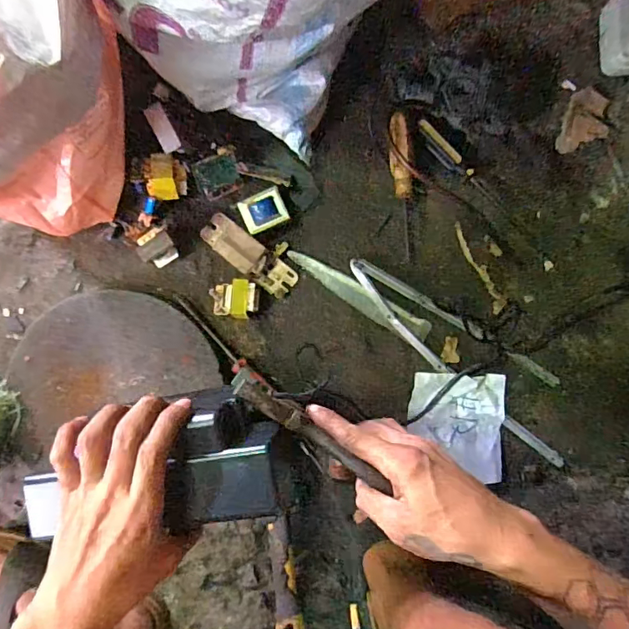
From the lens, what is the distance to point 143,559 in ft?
0.98

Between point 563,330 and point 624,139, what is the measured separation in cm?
23.0

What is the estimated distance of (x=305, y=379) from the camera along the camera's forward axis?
1.941ft

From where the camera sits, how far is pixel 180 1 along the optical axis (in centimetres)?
32.5

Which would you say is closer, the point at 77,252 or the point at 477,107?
the point at 477,107

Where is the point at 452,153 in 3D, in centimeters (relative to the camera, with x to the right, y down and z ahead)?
(15.6, -18.2, 53.8)

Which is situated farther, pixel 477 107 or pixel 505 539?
pixel 477 107

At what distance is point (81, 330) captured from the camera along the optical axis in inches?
21.90

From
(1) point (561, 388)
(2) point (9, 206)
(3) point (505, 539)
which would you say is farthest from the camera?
(1) point (561, 388)

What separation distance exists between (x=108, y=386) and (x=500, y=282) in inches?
18.78

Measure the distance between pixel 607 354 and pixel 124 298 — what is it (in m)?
0.57

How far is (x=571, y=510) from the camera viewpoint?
56.4 centimetres

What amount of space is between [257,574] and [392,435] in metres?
0.36

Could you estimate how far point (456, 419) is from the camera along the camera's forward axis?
21.95 inches

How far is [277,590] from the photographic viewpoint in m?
0.57

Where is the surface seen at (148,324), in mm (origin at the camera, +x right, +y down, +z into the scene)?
(-193, 11, 554)

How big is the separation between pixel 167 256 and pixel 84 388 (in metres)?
0.19

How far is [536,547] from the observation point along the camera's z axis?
0.30 meters

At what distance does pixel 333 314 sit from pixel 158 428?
31.0 cm

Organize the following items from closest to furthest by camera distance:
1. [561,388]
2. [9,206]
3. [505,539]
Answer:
[505,539], [9,206], [561,388]

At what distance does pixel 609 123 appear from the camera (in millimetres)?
540

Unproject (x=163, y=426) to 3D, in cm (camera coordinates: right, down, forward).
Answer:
(-9.7, 7.2, 30.7)
